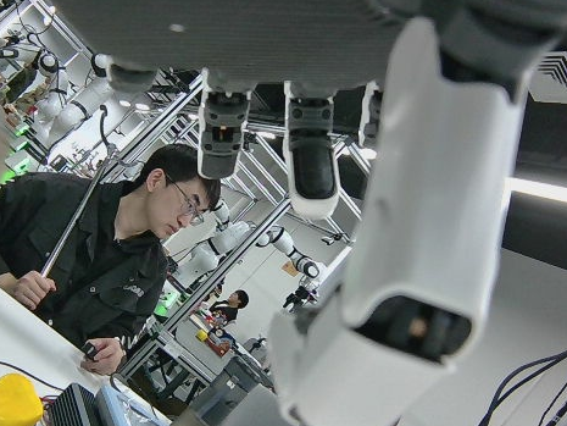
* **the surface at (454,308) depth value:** 8 cm
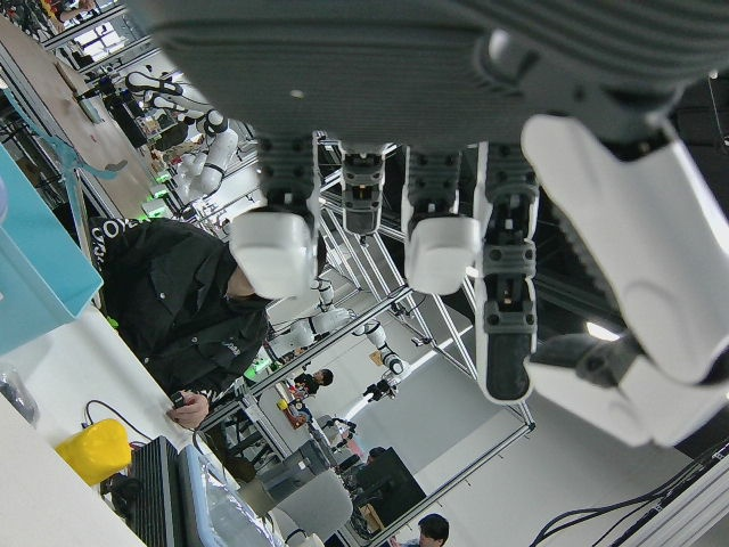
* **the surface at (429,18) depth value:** 8 cm
